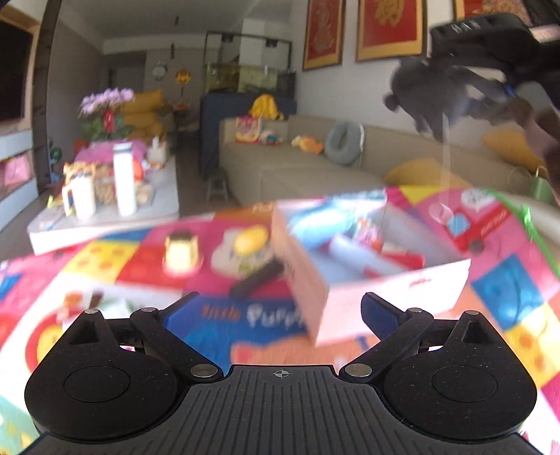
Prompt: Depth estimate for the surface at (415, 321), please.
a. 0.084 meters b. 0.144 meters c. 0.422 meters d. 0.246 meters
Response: a

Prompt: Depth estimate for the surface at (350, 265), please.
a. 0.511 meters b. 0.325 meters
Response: b

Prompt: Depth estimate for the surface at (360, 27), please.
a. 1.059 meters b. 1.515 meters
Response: b

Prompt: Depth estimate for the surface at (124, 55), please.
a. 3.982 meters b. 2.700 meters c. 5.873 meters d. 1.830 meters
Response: a

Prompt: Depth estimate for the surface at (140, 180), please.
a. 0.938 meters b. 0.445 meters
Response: a

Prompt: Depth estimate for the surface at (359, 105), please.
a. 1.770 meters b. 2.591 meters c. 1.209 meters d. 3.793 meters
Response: a

